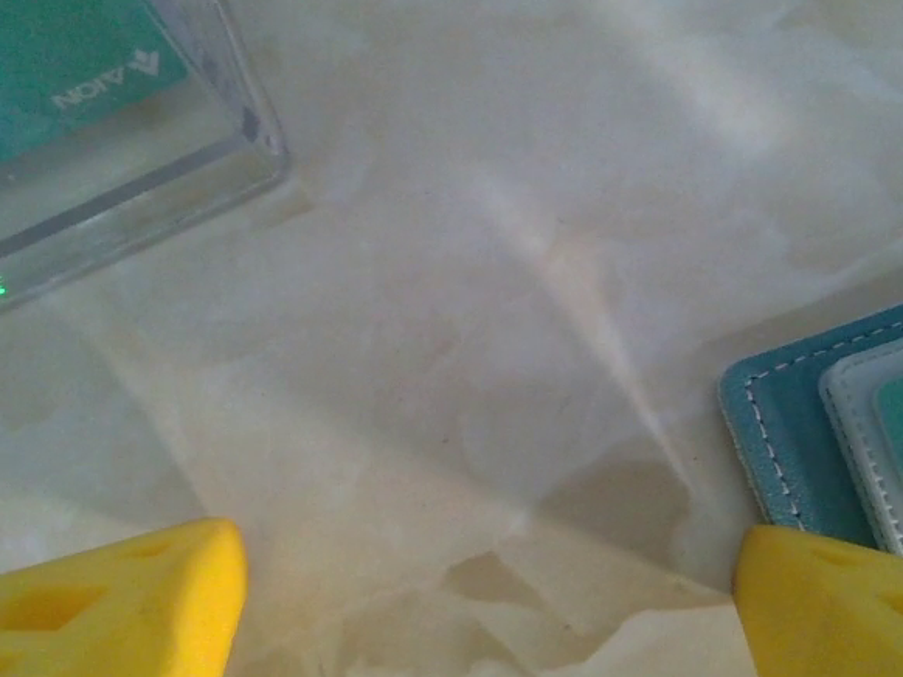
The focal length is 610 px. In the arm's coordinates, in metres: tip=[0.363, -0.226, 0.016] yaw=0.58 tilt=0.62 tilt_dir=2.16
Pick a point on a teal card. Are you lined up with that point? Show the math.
Teal card: pixel (87, 50)
Spot straight below the gripper: (491, 550)
Gap right in the image ≈ -0.062 m
Gap up in the image ≈ 0.077 m
Image right, in the arm's axes = (cos(yaw), sin(yaw)) = (cos(0.58), sin(0.58)) = (0.836, 0.548)
Image up, in the arm's axes = (-sin(yaw), cos(yaw)) = (-0.548, 0.836)
Move = gap right × image right + gap up × image up = -0.062 × (0.836, 0.548) + 0.077 × (-0.548, 0.836) = (-0.094, 0.030) m
Target = tip + move = (0.363, -0.226) + (-0.094, 0.030) = (0.269, -0.196) m
Distance to move = √((-0.094)² + 0.030²) = 0.099 m
Lined up (within 0.02 m)? 0.099 ≥ 0.02, so no
